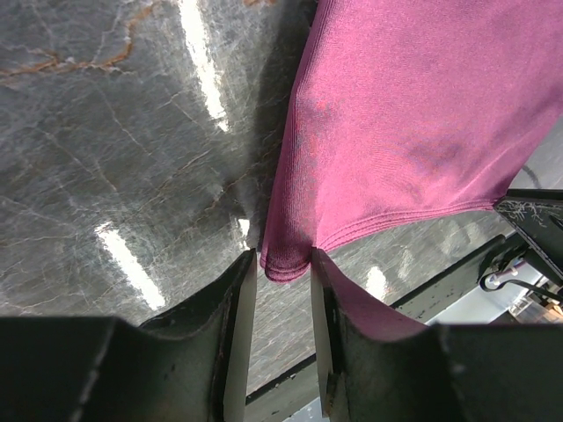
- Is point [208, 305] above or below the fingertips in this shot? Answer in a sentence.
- In the shot, point [208, 305] is below the fingertips.
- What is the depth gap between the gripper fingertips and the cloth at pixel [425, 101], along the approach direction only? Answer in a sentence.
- Counting only the direction the gripper points, the cloth at pixel [425, 101] is ahead of the jaw tips by 0.063 m.
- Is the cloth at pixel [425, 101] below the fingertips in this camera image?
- No.
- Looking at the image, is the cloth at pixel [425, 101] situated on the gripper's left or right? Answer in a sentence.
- The cloth at pixel [425, 101] lies to the gripper's right.
